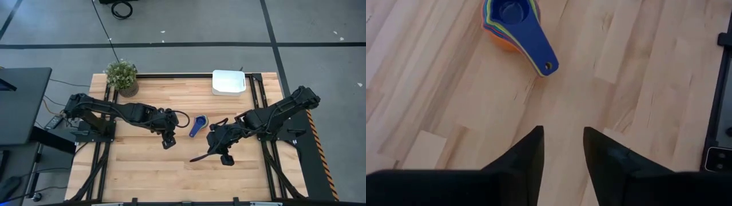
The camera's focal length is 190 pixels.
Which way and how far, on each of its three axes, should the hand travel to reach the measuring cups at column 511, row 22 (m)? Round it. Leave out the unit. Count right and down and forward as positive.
(-0.06, -0.08, 0.18)
